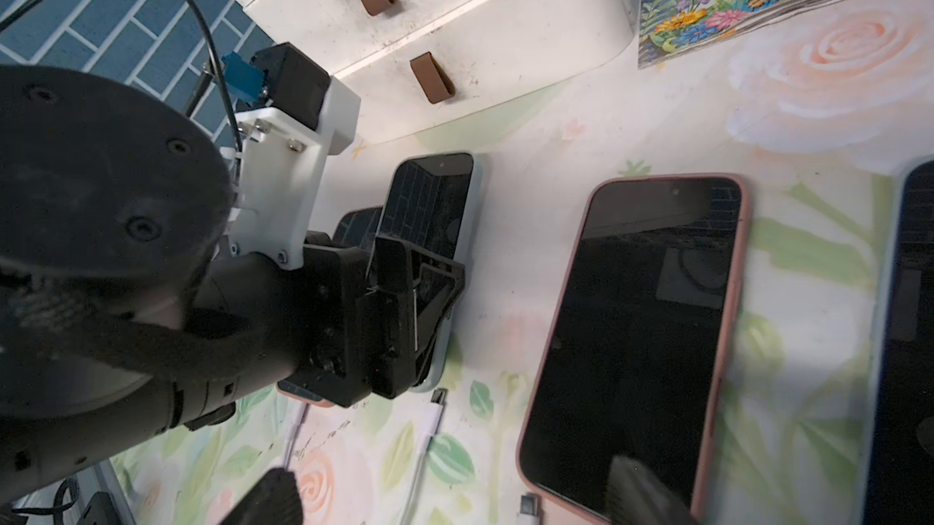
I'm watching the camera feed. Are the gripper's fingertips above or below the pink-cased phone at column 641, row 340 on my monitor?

below

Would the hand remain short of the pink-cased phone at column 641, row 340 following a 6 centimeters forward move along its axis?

yes

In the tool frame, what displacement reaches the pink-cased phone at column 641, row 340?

right by 8.6 centimeters, down by 3.6 centimeters, forward by 9.0 centimeters

